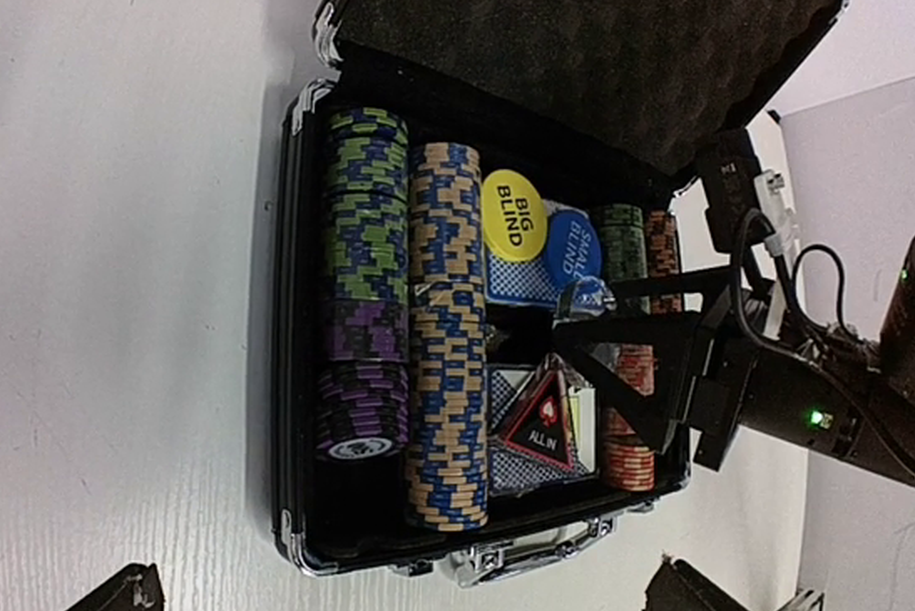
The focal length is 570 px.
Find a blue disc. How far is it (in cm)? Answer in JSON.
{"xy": [574, 246], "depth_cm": 31.5}
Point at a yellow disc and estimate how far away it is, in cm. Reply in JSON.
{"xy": [514, 213], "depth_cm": 29.4}
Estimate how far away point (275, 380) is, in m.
0.228
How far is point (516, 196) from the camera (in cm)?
29.6
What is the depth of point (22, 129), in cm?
19.1
